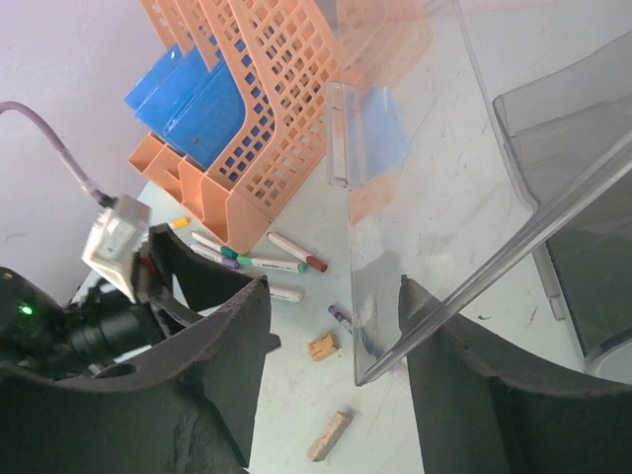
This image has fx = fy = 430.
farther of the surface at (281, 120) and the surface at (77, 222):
the surface at (77, 222)
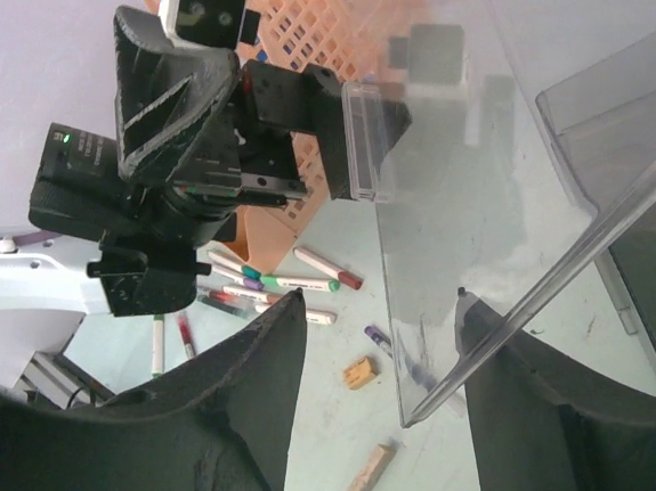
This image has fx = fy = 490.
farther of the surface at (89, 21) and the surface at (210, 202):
the surface at (89, 21)
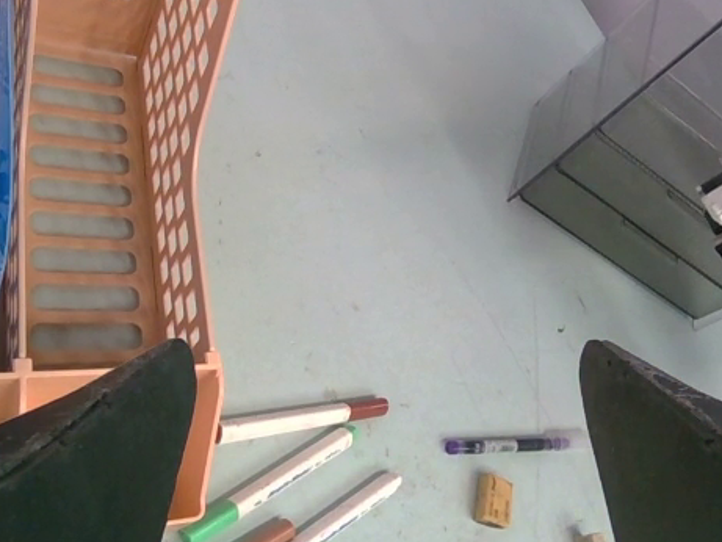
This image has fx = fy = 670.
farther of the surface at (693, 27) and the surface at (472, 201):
the surface at (472, 201)
